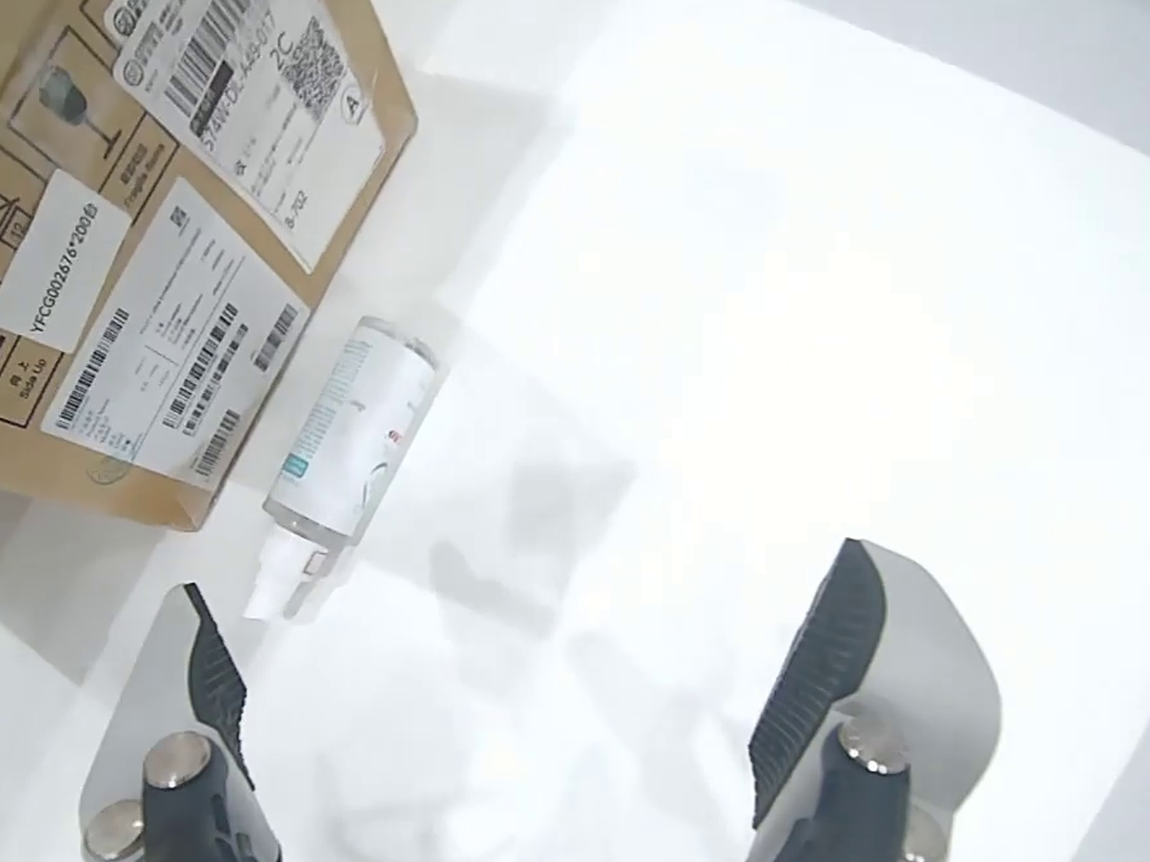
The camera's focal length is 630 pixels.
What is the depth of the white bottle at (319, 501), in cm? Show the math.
Actual size ~ 14.5 cm
Endpoints: (258, 615), (408, 338)
Apparent size = sqrt((408 - 258)**2 + (615 - 338)**2) = 315 px
Distance = focal length * actual size / apparent size = 630 * 14.5 / 315 = 29.0 cm
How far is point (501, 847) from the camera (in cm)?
26.5
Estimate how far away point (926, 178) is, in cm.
27.6
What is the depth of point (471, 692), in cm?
27.6
